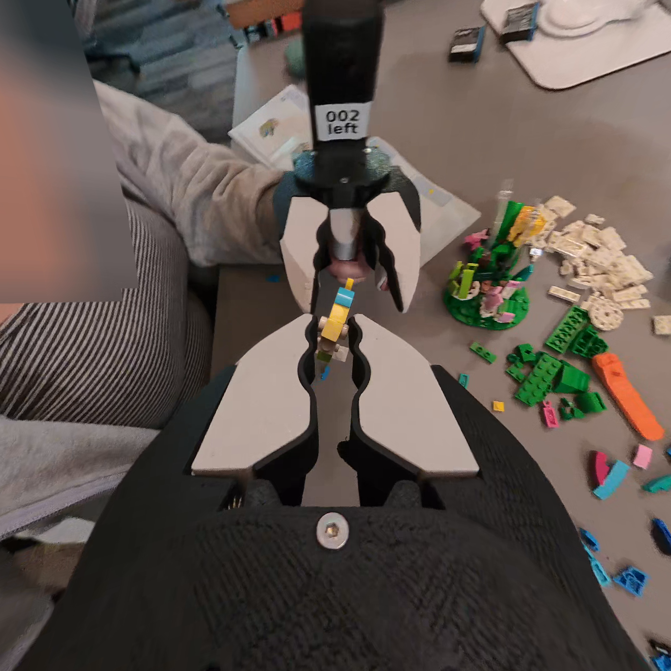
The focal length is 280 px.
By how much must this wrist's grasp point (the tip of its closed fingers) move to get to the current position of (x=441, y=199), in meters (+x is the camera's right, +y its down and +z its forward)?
(0.127, -0.155, 0.193)

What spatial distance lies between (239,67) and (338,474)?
26.80 inches

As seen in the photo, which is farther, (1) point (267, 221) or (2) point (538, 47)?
(2) point (538, 47)

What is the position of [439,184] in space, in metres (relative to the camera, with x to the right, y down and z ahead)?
(0.128, -0.185, 0.345)

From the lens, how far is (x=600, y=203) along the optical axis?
0.975ft

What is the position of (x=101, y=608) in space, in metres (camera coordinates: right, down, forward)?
(-0.035, 0.041, 0.042)

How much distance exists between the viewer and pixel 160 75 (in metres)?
1.93

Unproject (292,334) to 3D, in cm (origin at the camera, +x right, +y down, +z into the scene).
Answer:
(-1.7, 0.0, 11.0)

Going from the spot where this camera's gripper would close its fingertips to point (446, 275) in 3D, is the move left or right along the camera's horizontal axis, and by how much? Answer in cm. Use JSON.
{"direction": "right", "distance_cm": 12.2}

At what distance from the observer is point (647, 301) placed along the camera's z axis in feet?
0.84

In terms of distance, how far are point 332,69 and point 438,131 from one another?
26.7 centimetres

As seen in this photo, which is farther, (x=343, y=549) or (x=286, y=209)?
(x=286, y=209)

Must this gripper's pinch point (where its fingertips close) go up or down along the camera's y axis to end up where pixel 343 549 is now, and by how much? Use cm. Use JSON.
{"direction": "down", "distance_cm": 4.5}

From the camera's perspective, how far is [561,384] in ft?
0.81

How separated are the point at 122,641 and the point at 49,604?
0.28 m

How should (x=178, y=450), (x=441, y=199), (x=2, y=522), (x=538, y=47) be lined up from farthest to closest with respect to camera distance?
1. (x=538, y=47)
2. (x=441, y=199)
3. (x=2, y=522)
4. (x=178, y=450)

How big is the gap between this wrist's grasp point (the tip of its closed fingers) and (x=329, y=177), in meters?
0.12

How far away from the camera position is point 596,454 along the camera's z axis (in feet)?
0.76

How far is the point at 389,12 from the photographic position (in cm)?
46.6

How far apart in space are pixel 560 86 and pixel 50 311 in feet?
1.92

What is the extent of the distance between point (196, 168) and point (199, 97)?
205.8 centimetres

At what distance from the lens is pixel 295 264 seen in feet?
0.55

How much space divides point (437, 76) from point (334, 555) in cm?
55.6

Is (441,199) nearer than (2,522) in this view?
No

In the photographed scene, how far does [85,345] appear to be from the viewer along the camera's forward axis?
0.22 meters

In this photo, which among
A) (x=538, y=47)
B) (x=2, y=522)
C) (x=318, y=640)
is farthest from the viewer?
(x=538, y=47)

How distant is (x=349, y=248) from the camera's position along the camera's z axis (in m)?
0.23
